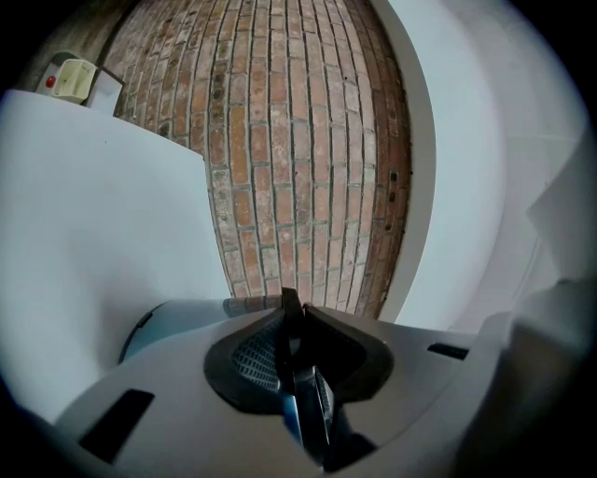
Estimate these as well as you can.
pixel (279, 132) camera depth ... 33.2cm.
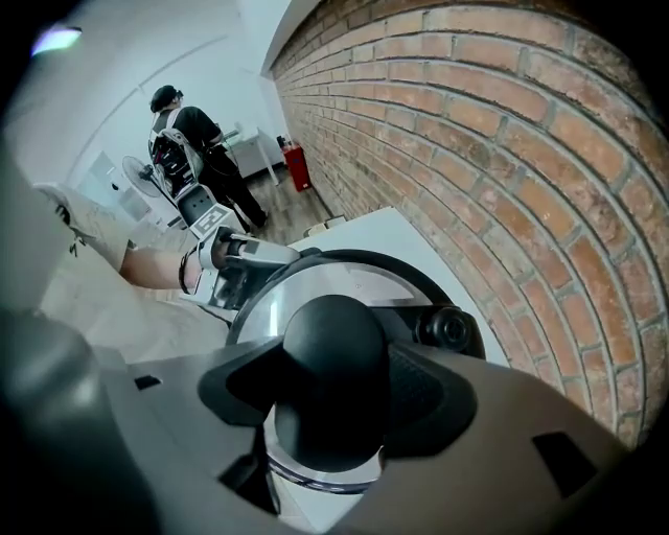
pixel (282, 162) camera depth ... 219.1cm.
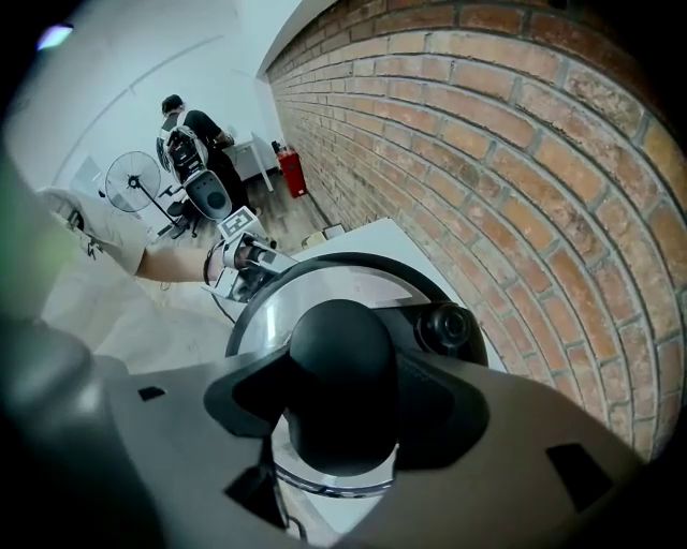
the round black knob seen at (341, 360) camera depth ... 8.6cm.
